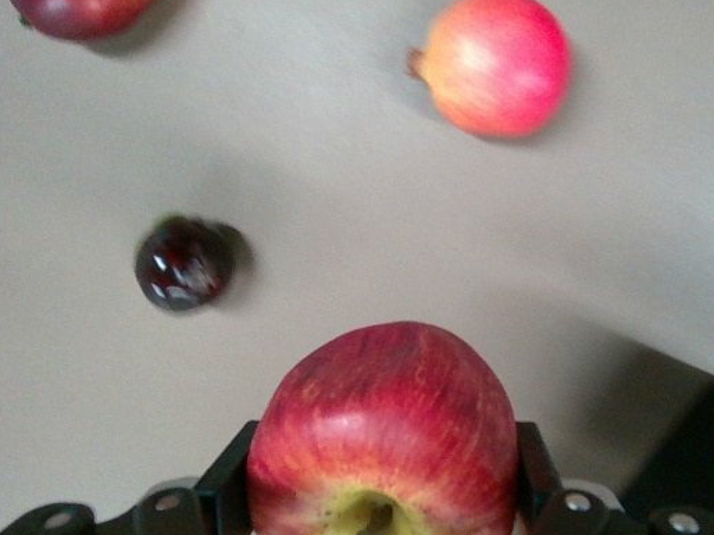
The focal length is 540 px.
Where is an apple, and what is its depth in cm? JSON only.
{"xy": [384, 456], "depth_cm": 11.8}
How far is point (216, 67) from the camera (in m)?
0.35
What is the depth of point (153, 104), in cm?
36.2
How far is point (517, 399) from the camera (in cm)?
36.7
